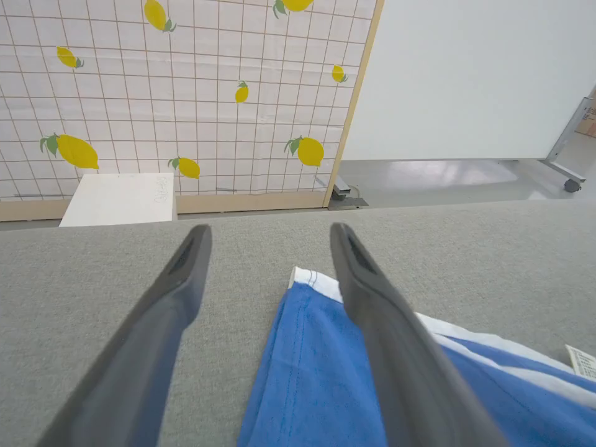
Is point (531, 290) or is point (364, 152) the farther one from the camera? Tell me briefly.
It would be point (364, 152).

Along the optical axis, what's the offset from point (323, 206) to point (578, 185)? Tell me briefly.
Looks like 39.4 cm.

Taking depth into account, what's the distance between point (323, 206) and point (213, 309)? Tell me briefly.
About 77.4 cm.

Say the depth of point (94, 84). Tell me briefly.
The camera is 55.9 cm from point (94, 84).

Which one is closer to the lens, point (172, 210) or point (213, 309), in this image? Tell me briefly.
Point (213, 309) is nearer.

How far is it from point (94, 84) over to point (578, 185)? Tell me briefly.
Roughly 178.3 cm.

